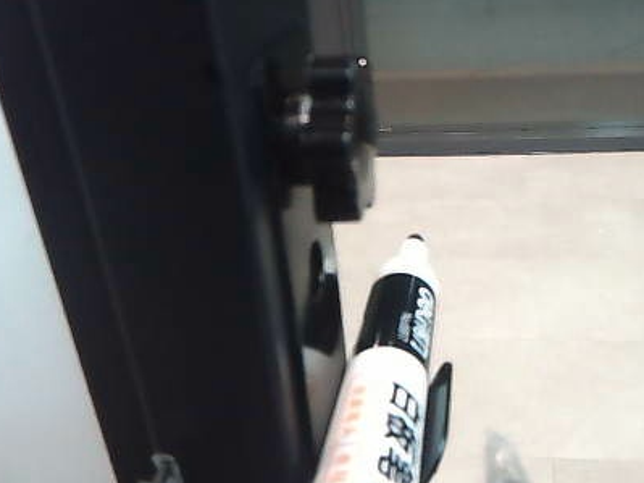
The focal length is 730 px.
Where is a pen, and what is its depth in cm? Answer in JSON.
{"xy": [376, 443], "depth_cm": 10.6}
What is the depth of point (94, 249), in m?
0.092
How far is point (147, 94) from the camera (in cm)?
7.9
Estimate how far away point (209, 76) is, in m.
0.077
